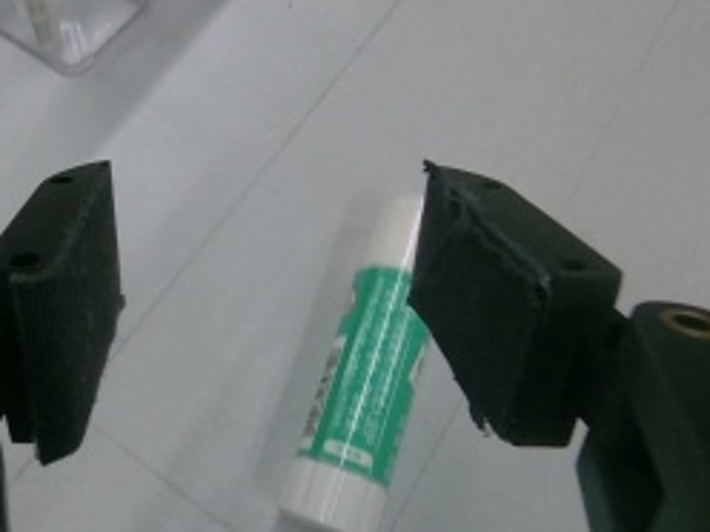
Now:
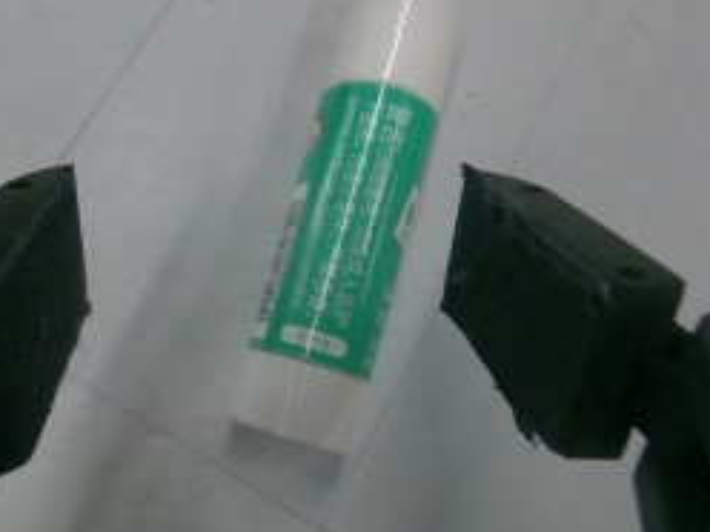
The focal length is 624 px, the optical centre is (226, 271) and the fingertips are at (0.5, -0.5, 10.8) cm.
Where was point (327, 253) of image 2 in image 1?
[359, 388]
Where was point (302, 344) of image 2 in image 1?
[339, 454]
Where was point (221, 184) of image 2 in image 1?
[276, 331]
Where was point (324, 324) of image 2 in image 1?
[356, 441]
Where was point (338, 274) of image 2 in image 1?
[367, 404]
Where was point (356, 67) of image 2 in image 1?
[383, 256]
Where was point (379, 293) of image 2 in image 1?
[396, 421]
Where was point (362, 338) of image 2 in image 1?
[383, 454]
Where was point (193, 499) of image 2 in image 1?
out of view
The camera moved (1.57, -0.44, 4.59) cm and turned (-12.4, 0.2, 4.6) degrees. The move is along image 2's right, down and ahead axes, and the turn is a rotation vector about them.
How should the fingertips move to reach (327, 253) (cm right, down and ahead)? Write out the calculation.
In image 1: (359, 388)
Lens distortion: small
Without the rotation = (359, 388) rotated by (12.4, -0.2, -4.6) degrees = (358, 241)
Parallax in x = 358 - 327 = 31 px
Pixels from centre = 358 - 226 = 132 px
Depth = (focal length * move right - pixels from centre * move ahead) / parallax = (624 * 1.57 - 132 * 4.59) / 31 = (979.68 - 605.88) / 31 = 373.8 / 31 = 12.1 cm
Right of the camera = (x - centre x) * depth / focal length = (327 - 226) * 12.1 / 624 = 2.0 cm
Down from the camera = (y - centre y) * depth / focal length = (253 - 271) * 12.1 / 624 = -0.3 cm
From the fingertips = (right, down, depth) - fingertips = (2.0, -0.3, 12.1) - (0.5, -0.5, 10.8) = (1.5, 0.2, 1.3) cm
Would closing now pinch that exact spot? maybe
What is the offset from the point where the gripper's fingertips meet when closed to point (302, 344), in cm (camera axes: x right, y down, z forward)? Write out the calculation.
In image 1: (339, 454)
Lens distortion: small
Without the rotation = (339, 454) rotated by (12.4, -0.2, -4.6) degrees = (341, 305)
Parallax in x = 341 - 302 = 39 px
Pixels from centre = 341 - 226 = 115 px
Depth = (focal length * move right - pixels from centre * move ahead) / parallax = (624 * 1.57 - 115 * 4.59) / 39 = (979.68 - 527.85) / 39 = 451.83 / 39 = 11.6 cm
Right of the camera = (x - centre x) * depth / focal length = (302 - 226) * 11.6 / 624 = 1.4 cm
Down from the camera = (y - centre y) * depth / focal length = (344 - 271) * 11.6 / 624 = 1.4 cm
From the fingertips = (right, down, depth) - fingertips = (1.4, 1.4, 11.6) - (0.5, -0.5, 10.8) = (0.9, 1.9, 0.8) cm
Would closing now pinch that exact spot? no
